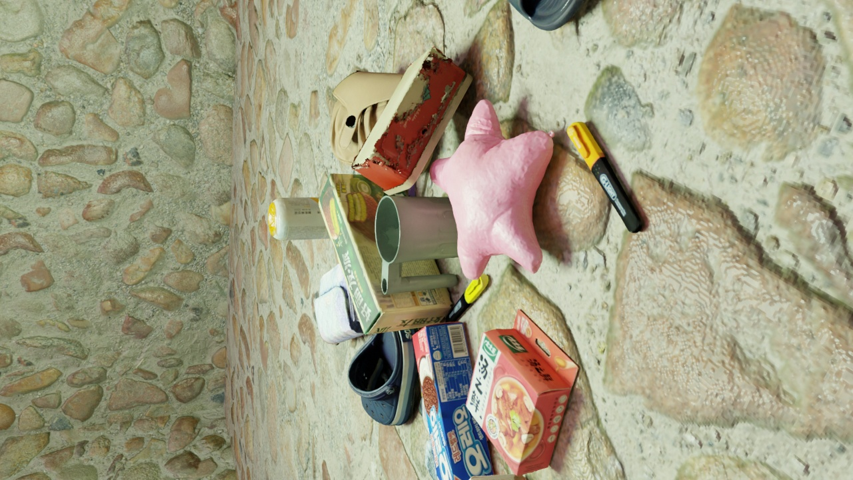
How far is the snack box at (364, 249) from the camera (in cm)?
85.8
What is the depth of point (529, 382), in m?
0.619
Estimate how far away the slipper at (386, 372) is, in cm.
92.4
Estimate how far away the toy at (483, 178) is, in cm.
63.9
